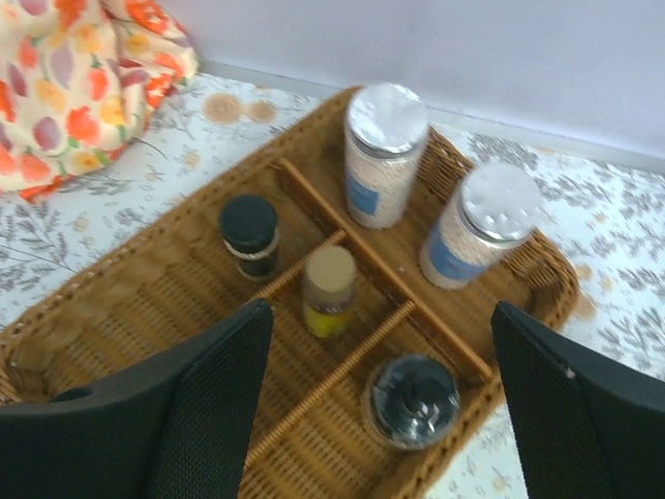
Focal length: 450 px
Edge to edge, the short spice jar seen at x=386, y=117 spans 2.3 inches.
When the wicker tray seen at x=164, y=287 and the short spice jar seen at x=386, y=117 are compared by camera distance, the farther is the wicker tray.
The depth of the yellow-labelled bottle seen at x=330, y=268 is 10.5 inches.
